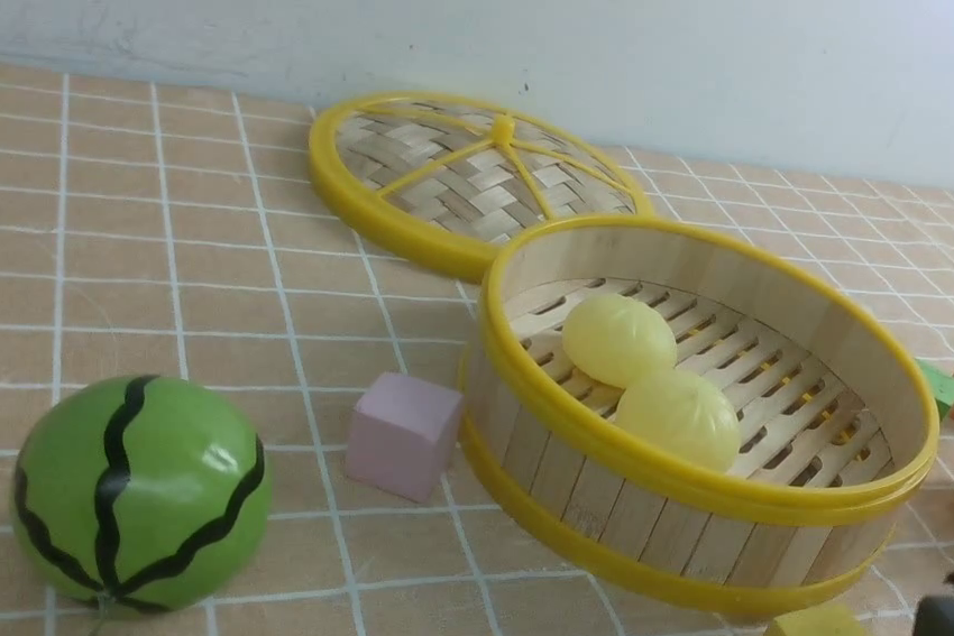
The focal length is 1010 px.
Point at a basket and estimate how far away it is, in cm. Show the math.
Position in the image: (748, 542)
Opposite edges: (479, 312), (894, 520)
Size in pixels = √((894 - 479)² + (520 - 312)²) = 464 px
Real size ≈ 19.2 cm
Depth = focal length · real size / size in pixels = 1010 · 19.2 / 464 = 41.8 cm
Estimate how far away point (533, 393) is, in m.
0.40
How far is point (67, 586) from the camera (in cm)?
30.1
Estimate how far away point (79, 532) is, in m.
0.29
